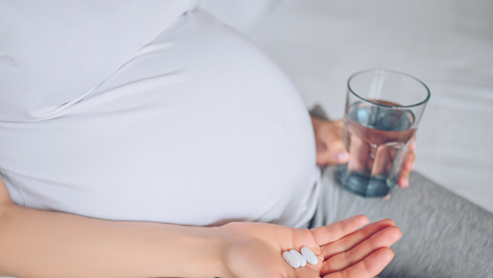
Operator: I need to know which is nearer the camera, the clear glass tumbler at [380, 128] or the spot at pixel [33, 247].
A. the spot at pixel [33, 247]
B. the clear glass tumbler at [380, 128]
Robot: A
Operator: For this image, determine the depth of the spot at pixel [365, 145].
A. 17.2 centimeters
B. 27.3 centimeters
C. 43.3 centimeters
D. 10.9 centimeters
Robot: C
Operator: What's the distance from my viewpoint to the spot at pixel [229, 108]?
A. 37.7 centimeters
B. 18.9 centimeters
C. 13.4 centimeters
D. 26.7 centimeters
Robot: A
